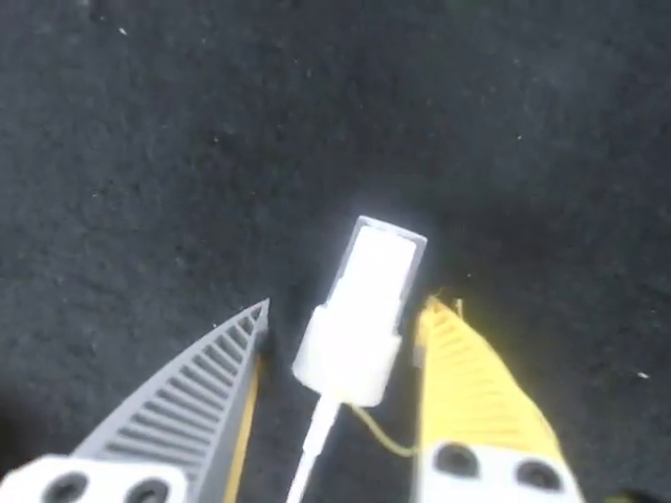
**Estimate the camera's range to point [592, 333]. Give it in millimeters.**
~122 mm

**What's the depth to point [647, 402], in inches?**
~4.8 in

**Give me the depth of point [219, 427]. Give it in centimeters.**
~9.0 cm

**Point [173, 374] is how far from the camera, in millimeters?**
~101 mm

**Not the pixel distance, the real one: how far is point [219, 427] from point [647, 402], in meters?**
~0.107 m

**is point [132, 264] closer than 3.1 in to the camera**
no

